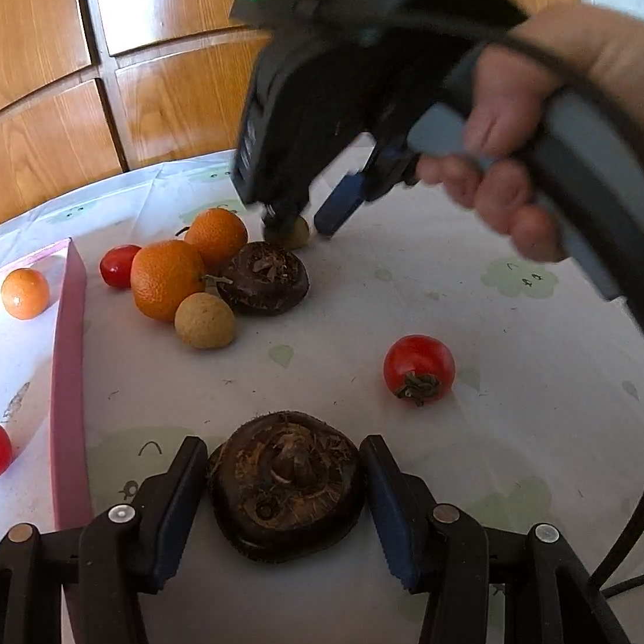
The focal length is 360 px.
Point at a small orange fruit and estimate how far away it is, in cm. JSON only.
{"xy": [166, 274], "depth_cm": 15.8}
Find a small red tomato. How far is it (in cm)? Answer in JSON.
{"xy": [418, 368], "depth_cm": 12.0}
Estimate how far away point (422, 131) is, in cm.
9.4
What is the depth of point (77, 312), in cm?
18.1
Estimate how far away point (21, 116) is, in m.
0.303
